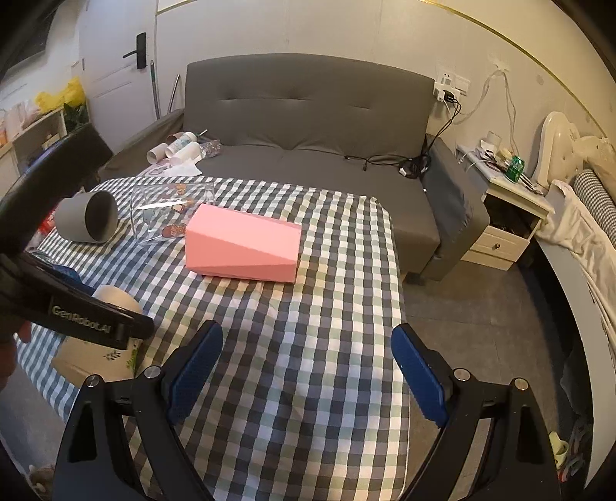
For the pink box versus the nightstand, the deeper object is the nightstand.
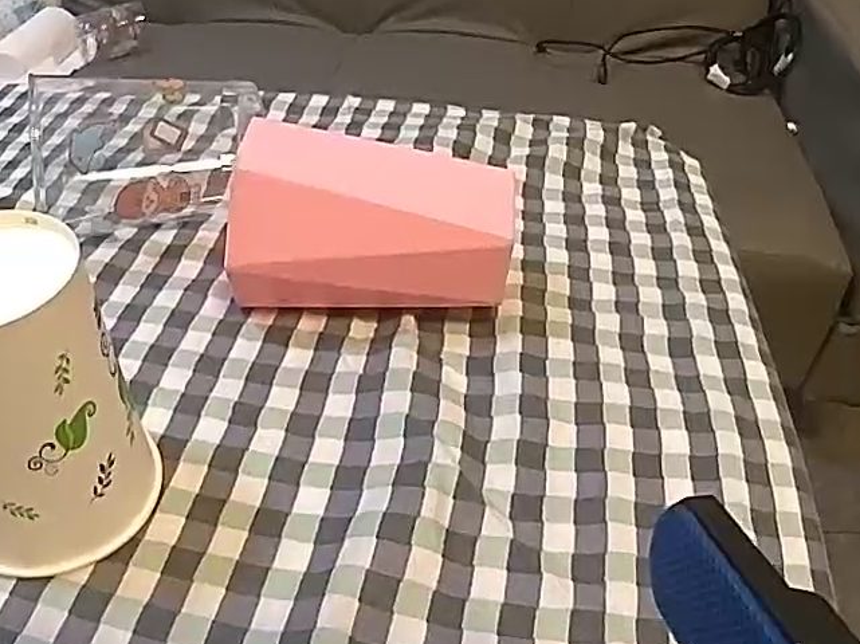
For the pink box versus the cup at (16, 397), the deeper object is the pink box.
